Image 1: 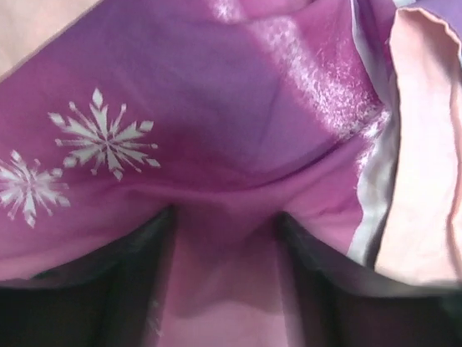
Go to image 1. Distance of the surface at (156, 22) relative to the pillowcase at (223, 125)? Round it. 5 cm
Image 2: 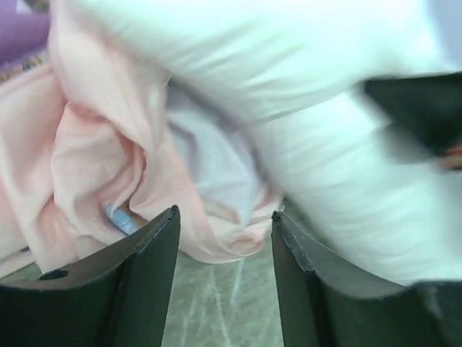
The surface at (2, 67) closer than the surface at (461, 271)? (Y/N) Y
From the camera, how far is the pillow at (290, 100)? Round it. 25 cm
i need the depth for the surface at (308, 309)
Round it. 7 cm
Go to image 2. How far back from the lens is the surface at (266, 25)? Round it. 21 cm
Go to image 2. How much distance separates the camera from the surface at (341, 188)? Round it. 28 cm
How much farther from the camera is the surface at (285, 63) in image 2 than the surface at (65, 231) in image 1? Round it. 10 cm
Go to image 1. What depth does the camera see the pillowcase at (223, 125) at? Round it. 14 cm
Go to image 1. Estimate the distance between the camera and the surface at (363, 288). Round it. 7 cm
